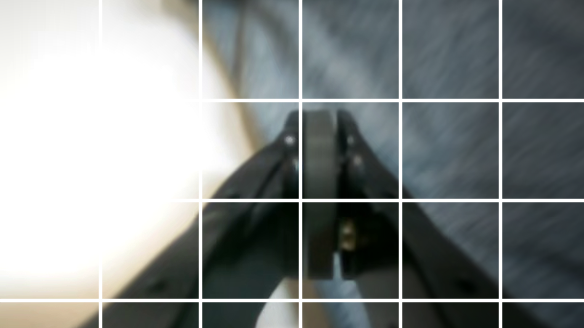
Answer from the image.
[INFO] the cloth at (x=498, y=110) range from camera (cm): 17.7
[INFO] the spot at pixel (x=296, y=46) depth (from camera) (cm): 18.3
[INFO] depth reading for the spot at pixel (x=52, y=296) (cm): 16.6
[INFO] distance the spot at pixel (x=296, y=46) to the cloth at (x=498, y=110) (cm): 9.9
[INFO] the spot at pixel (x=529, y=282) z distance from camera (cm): 16.0
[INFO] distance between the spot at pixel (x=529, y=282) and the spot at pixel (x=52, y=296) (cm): 19.6
